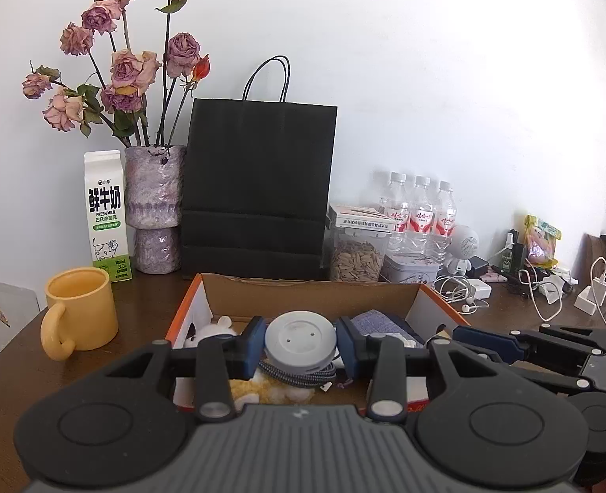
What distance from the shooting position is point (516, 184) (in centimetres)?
65.9

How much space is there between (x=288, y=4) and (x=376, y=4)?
0.667 feet

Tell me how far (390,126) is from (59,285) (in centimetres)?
67.2

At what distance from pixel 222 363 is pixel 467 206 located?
74.3 centimetres

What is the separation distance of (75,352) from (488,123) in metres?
0.95

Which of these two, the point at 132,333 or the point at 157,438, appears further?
the point at 132,333

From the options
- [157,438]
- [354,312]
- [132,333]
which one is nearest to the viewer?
[157,438]

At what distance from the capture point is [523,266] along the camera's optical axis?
67.2cm

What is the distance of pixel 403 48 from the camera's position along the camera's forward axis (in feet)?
1.75

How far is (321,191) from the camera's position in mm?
494

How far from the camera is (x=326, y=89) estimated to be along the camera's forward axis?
55.1cm

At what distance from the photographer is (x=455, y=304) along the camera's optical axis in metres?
0.52

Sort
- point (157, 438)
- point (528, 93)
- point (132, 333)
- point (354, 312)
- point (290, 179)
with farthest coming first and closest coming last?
point (528, 93), point (290, 179), point (354, 312), point (132, 333), point (157, 438)

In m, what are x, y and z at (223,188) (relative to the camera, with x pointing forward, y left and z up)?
(0.489, 0.137, 0.099)

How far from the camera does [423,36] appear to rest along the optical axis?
1.716ft

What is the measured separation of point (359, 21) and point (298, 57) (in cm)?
17.3

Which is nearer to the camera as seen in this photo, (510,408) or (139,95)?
(510,408)

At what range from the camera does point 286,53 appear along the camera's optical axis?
0.52m

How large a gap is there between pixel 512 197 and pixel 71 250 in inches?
46.67

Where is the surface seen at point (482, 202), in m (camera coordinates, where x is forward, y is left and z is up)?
(0.664, -0.472, 0.118)

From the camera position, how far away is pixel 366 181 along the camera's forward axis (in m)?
0.62

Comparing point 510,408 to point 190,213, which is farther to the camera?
point 190,213

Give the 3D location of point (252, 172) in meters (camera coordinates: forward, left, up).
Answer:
(0.486, 0.086, 0.127)
